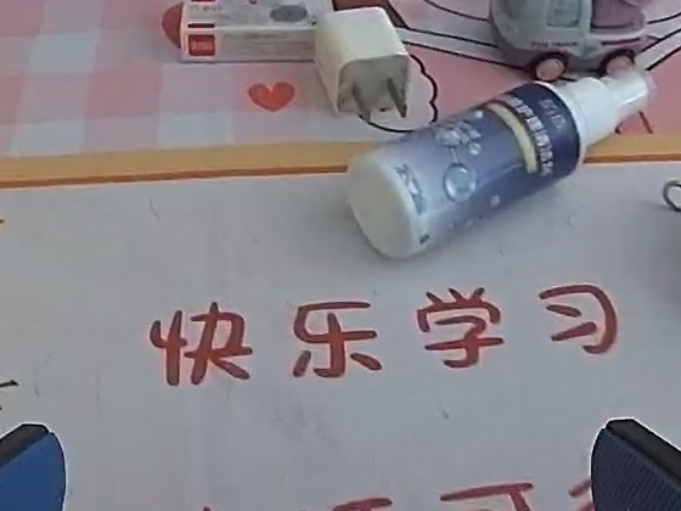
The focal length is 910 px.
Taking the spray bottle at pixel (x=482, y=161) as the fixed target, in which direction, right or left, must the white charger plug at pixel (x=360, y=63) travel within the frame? right
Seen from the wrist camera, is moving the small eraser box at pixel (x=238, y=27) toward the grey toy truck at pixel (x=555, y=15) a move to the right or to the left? right
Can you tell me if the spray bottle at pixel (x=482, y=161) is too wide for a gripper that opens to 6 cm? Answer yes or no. no
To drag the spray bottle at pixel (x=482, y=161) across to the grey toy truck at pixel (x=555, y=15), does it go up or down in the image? up
